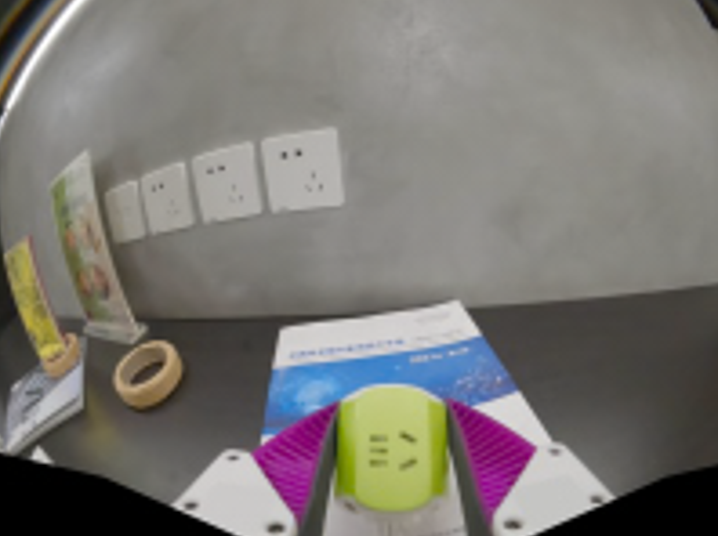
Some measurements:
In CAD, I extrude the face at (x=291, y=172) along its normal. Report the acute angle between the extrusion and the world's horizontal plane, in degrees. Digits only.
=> 1
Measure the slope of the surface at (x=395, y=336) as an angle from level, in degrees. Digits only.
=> 1
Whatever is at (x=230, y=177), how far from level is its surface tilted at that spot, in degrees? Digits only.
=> 89
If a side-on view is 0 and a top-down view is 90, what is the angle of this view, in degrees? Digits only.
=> 24
